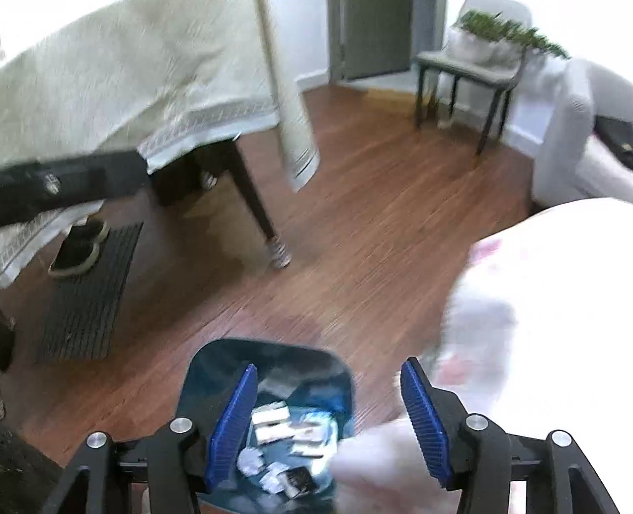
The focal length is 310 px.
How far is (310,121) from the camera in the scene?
149.8 centimetres

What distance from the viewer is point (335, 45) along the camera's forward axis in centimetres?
183.2

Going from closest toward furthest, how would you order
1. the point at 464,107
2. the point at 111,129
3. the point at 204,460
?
the point at 204,460 → the point at 111,129 → the point at 464,107

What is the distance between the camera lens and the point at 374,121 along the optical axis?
1474 millimetres

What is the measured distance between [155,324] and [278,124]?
60.3cm

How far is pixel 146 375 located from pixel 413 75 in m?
2.752

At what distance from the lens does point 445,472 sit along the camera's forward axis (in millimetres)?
56

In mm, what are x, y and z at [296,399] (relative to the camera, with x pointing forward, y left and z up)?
(567, 43, -285)

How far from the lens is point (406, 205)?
99.0cm

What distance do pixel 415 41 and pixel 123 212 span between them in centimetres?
268.7

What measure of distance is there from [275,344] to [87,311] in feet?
2.621

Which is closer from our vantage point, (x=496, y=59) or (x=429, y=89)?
(x=496, y=59)

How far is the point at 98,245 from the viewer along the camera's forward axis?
0.966 m

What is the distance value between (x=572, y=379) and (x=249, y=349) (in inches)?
14.92

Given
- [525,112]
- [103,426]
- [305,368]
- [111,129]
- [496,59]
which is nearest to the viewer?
[111,129]

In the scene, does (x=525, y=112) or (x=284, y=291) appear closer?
(x=284, y=291)

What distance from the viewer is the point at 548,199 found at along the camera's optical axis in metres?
0.807

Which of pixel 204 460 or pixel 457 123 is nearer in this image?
pixel 204 460

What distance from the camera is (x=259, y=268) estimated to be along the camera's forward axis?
0.845 meters

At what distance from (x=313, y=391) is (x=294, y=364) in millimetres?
146

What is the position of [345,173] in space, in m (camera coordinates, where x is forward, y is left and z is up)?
(1.137, -0.109, 0.323)

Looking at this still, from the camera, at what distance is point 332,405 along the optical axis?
54.1 cm

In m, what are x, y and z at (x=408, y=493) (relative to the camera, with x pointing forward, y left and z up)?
(0.113, -0.045, -0.117)
